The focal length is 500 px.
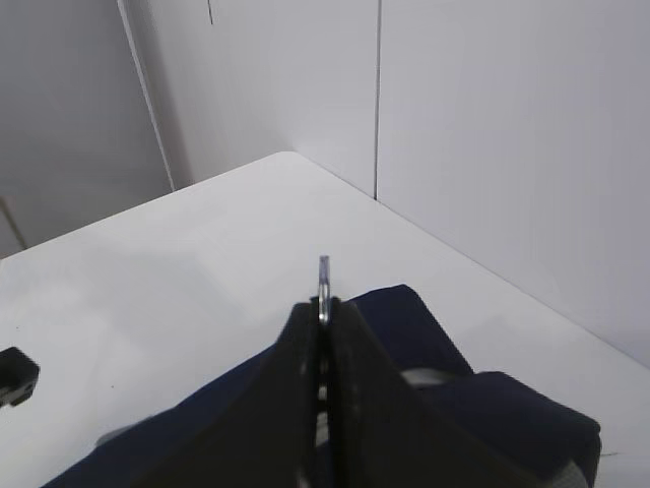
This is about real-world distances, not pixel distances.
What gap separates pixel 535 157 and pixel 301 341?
414mm

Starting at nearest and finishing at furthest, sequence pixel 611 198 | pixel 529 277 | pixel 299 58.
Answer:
pixel 611 198 < pixel 529 277 < pixel 299 58

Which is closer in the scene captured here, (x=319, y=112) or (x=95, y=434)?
(x=95, y=434)

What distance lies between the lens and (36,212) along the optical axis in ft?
3.442

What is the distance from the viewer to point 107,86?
107.2 cm

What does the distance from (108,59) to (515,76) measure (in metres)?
0.896

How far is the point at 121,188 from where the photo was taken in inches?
47.35

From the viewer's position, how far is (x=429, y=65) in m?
0.504

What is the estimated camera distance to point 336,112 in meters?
0.662

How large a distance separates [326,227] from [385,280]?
12.4 centimetres

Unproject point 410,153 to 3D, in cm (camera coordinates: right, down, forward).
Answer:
(9.7, -8.4, 58.0)

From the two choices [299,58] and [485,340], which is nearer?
[485,340]

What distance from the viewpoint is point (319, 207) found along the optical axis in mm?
687

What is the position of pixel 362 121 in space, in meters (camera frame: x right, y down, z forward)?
(0.044, -0.131, 0.628)

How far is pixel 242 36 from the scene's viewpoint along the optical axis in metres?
0.768

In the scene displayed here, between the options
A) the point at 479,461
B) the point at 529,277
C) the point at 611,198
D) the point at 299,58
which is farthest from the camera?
the point at 299,58

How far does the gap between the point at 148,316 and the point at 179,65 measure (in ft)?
2.063

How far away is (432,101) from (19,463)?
1.632 feet

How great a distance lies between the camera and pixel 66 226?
44.04 inches

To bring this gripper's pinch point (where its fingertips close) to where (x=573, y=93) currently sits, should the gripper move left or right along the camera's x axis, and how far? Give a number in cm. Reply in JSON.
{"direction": "right", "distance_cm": 19.8}

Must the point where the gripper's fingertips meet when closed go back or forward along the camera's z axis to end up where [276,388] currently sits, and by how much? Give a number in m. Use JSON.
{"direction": "back", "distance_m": 0.042}

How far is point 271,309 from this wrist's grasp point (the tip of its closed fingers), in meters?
0.426

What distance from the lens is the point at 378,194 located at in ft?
2.192

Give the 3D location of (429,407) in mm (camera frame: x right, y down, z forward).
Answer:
(15, 27, 75)

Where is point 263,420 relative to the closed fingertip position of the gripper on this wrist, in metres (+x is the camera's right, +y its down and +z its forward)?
(-0.008, 0.002, -0.051)

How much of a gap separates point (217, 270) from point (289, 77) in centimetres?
30.2

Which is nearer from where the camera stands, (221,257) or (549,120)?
(549,120)
